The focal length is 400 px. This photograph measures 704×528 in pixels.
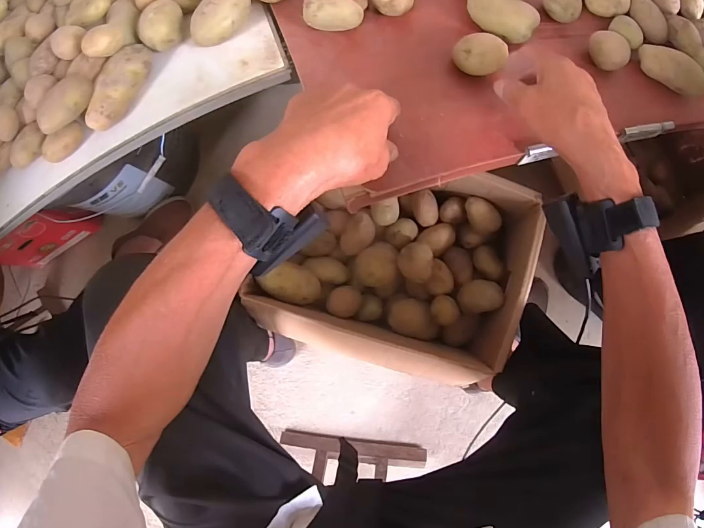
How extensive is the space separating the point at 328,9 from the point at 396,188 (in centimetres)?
21.1

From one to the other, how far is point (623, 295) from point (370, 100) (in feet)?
0.751

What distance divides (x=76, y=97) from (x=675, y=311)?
62.3 centimetres

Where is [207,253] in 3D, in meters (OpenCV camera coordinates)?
(-0.087, -0.008, 0.233)

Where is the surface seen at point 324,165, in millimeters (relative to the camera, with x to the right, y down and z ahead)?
(-16, -62, 247)

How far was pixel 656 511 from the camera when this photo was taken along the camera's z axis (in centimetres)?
17.3

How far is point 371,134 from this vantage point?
0.895 ft

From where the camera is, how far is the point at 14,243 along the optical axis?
646mm

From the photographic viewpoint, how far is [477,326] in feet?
2.182

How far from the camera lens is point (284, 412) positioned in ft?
2.570

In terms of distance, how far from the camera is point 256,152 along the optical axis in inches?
9.60

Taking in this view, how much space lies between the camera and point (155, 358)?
229mm

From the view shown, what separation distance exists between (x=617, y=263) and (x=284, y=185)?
0.763 feet

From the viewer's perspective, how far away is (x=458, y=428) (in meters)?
0.767

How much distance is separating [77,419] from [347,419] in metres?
0.631

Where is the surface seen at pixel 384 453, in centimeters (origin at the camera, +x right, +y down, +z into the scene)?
(7.0, 37.8, 74.0)

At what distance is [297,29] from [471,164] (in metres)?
0.255

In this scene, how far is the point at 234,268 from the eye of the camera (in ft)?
0.801
